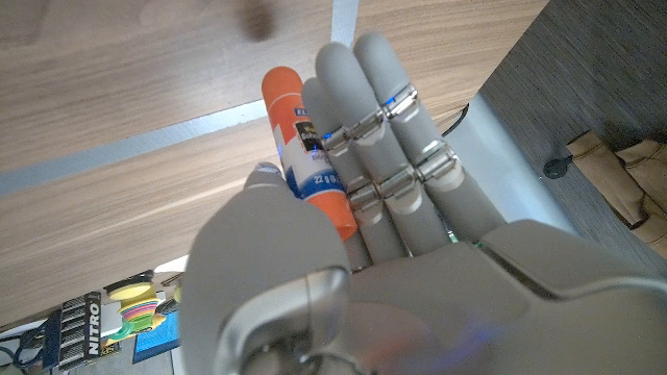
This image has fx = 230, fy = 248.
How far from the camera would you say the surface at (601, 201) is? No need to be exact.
101 cm.
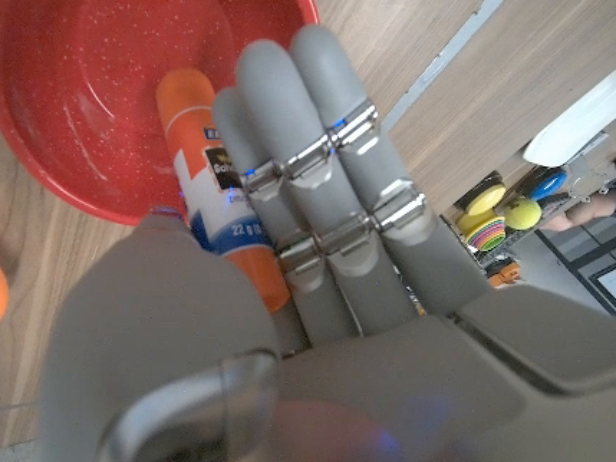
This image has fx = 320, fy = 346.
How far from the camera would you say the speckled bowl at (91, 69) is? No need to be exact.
17 cm.
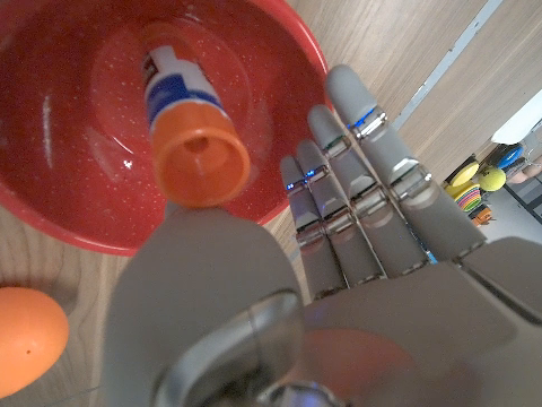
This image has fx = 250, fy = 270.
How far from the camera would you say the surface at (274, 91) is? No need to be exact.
17 cm.
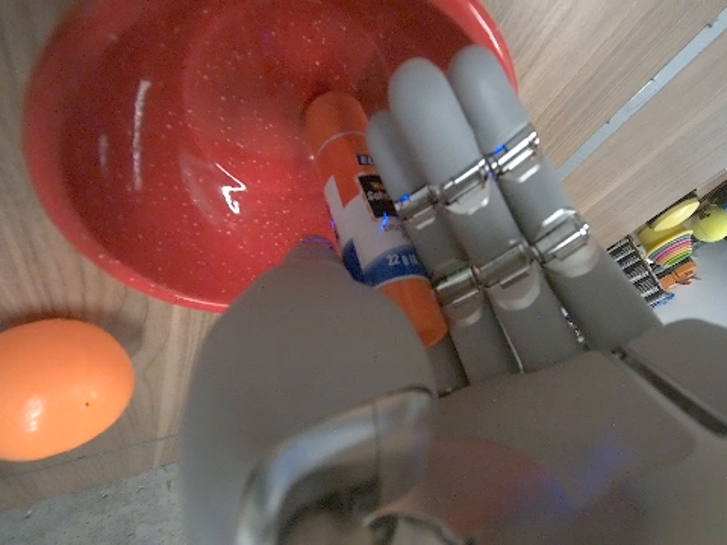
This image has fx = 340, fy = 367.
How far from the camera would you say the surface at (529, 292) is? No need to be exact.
8 cm.
